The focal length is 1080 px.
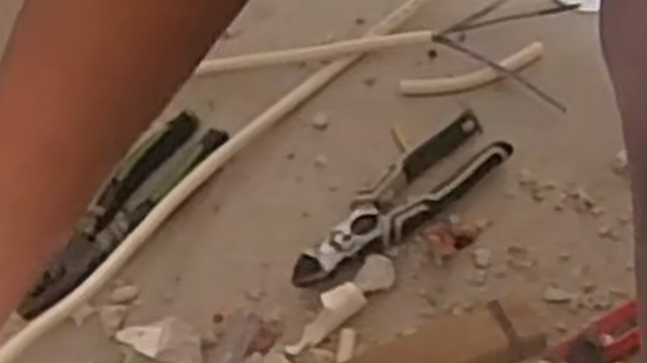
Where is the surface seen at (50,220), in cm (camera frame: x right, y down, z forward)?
(-9.6, 1.4, 39.1)

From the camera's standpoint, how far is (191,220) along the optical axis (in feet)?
2.551

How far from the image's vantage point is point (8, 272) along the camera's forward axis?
0.385 m

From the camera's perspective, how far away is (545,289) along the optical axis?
2.420 feet

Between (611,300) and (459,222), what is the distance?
118 mm

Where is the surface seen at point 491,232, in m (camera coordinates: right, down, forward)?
(0.119, 0.036, 0.760)

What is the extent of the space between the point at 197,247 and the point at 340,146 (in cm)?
13.3

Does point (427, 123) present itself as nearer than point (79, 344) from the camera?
No

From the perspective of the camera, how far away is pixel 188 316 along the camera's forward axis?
2.402 ft

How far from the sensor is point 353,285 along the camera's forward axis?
0.732 metres

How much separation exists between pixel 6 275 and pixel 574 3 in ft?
2.037

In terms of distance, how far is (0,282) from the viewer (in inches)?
15.10

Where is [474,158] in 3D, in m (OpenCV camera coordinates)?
(0.110, -0.017, 0.783)

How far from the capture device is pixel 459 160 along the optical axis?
0.783 meters

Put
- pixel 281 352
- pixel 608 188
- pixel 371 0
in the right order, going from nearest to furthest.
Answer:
1. pixel 281 352
2. pixel 608 188
3. pixel 371 0

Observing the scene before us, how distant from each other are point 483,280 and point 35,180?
16.51 inches

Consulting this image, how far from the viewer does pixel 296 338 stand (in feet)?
2.368

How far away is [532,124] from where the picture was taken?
81.2 cm

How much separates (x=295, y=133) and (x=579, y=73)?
22.7 centimetres

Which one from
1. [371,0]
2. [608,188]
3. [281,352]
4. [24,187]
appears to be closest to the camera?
[24,187]

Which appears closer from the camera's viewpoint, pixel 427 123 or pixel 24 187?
pixel 24 187

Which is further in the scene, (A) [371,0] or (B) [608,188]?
(A) [371,0]

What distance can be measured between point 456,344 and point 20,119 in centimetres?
35.9
